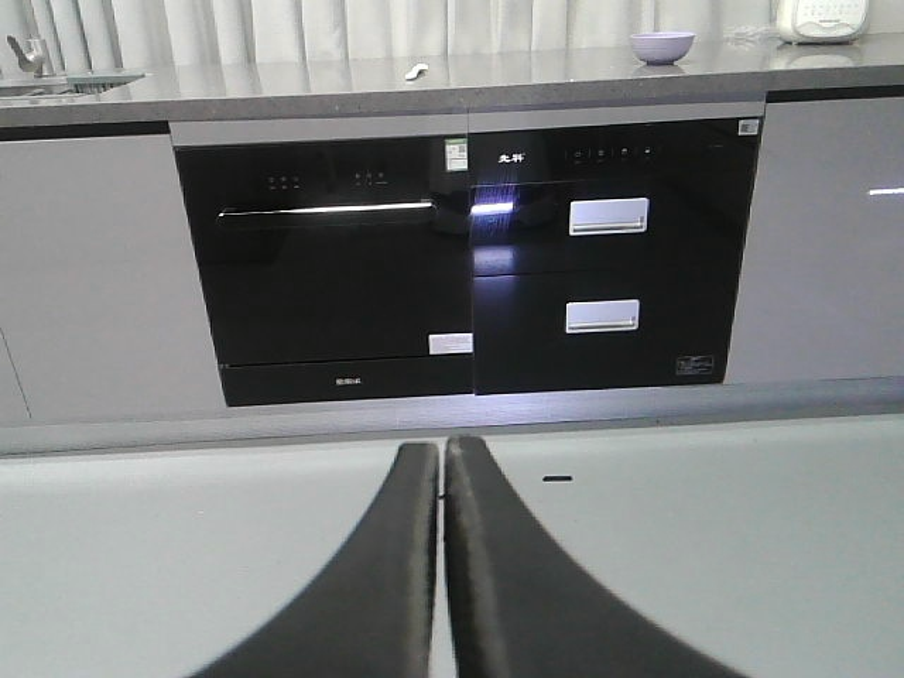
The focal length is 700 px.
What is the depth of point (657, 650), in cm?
6.3
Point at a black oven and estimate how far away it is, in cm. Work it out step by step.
Location: (332, 269)
Edges: (201, 277), (469, 263)
Size in the image = sqrt((469 - 201)**2 + (277 - 263)**2) = 268 px
Actual size ~ 57.1 cm
Distance = focal length * actual size / size in the image = 700 * 57.1 / 268 = 149.1 cm
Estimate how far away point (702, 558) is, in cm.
130.0
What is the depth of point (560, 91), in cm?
134.4
